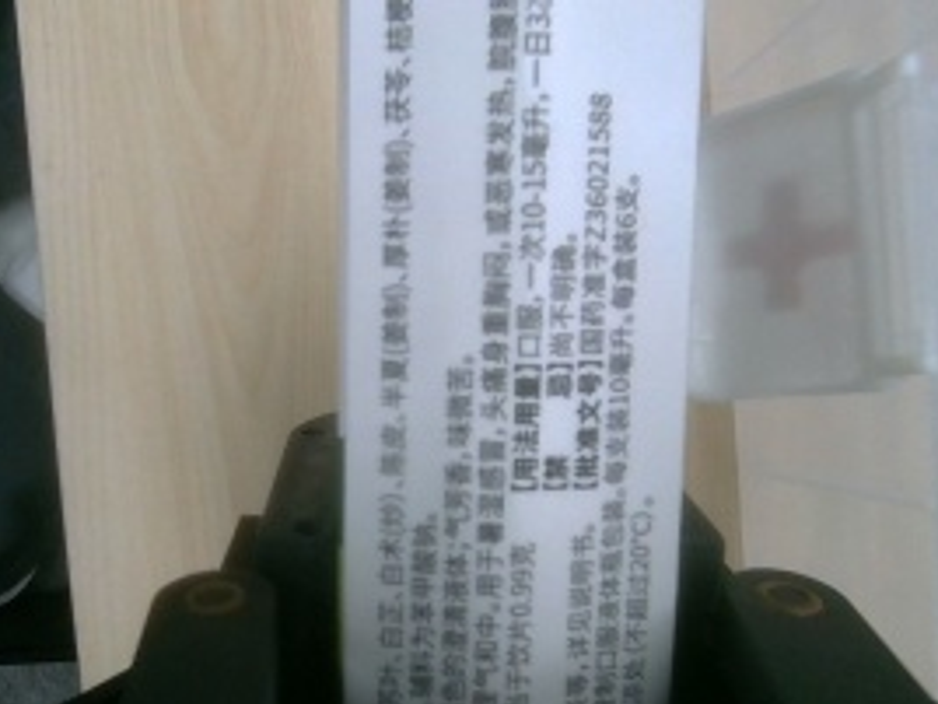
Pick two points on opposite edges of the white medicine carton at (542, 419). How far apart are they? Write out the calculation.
Actual size ≈ 3.1 cm
Opposite edges: (341, 418), (684, 421)
Size in pixels = √((684 - 341)² + (421 - 418)²) = 343 px
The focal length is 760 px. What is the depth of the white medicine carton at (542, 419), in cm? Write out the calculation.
Depth = focal length · actual size / size in pixels = 760 · 3.1 / 343 = 6.9 cm
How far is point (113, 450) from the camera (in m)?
0.237
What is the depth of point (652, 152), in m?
0.066
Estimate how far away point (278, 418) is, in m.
0.240
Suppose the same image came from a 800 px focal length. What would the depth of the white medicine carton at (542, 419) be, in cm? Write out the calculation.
Depth = focal length · actual size / size in pixels = 800 · 3.1 / 343 = 7.2 cm
